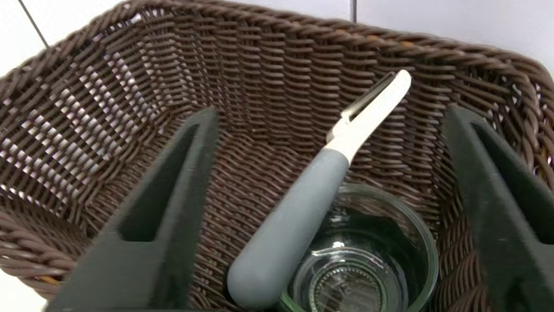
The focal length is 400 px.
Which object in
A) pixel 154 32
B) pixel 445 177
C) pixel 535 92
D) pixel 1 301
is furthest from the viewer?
pixel 154 32

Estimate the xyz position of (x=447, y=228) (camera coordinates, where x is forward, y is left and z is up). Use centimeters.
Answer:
(23.0, -10.0, -4.2)

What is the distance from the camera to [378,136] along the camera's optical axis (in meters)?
0.257

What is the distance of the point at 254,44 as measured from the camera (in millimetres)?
269

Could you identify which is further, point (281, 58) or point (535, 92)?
point (281, 58)

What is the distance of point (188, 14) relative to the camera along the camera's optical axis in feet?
0.949

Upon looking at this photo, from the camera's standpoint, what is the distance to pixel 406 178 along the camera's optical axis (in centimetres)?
26.6

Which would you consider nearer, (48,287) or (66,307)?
(66,307)

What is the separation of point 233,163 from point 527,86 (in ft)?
0.646

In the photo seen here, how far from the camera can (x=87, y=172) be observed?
0.958 feet

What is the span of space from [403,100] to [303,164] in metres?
0.091

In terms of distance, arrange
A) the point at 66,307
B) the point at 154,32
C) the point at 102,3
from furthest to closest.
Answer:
the point at 102,3, the point at 154,32, the point at 66,307

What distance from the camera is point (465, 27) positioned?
20.2cm

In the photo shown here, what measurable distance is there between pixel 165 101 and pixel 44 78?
93 mm

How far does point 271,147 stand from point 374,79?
4.14 inches

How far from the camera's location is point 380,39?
0.722 feet

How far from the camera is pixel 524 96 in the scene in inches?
6.96

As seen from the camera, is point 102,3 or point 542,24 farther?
point 102,3

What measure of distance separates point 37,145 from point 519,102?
0.927 feet

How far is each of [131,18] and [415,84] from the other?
0.702 feet

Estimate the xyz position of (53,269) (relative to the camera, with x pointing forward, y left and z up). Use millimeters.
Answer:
(154, 83, -42)

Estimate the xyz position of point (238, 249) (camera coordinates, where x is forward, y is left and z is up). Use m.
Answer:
(0.251, 0.024, -0.057)

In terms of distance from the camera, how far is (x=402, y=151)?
25.6 centimetres
